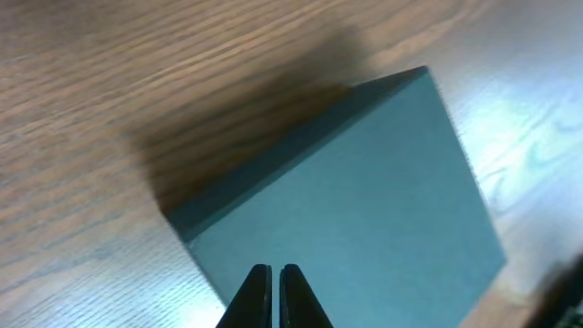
(1) Quick one: depth of point (412,155)?
Solution: Close to 24.5 cm.
(2) How far does the camera sit from point (246,167)?
Solution: It's 25.8 cm away.
(3) I'm wondering how far point (412,155) is from point (529,193).
Solution: I get 30.6 cm.
